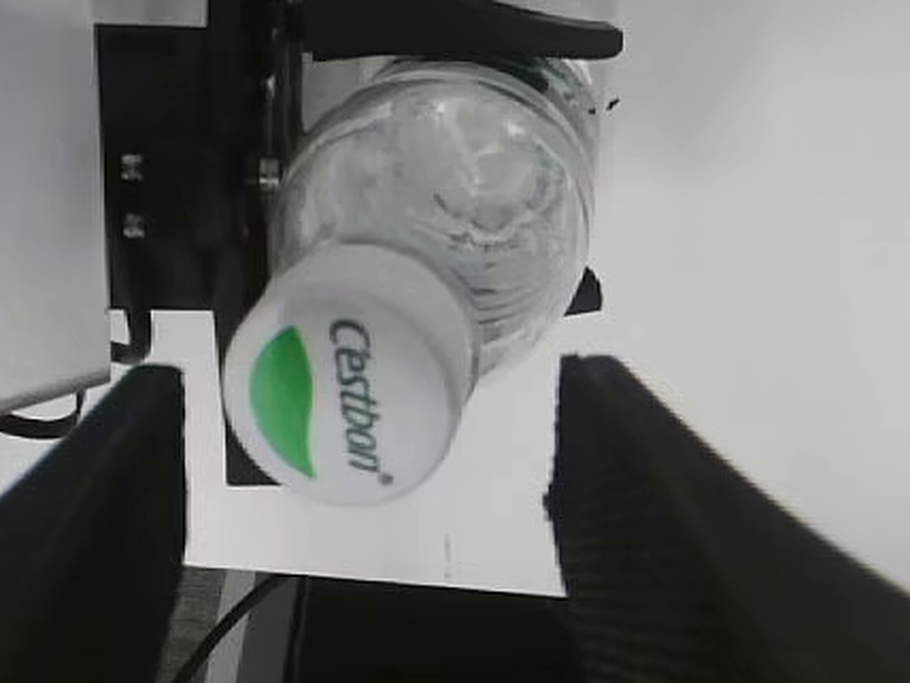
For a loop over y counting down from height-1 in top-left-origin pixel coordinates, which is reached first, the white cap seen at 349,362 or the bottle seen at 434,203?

The white cap.

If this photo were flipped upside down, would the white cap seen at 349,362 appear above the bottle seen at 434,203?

Yes.

